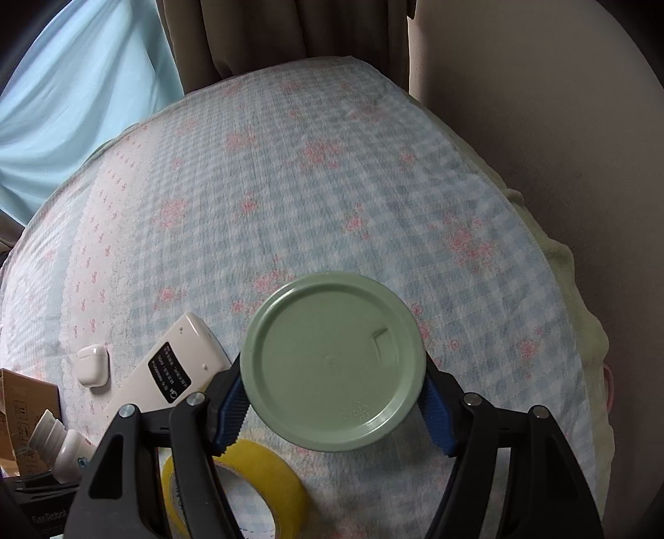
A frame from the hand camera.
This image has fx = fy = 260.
* **the bed cover at (332,186) camera range:** 22 centimeters
* **the green-lidded jar at (334,360) z distance from camera:** 9 centimeters
* **pixel (413,149)/pixel (275,352) farther from lens:** pixel (413,149)
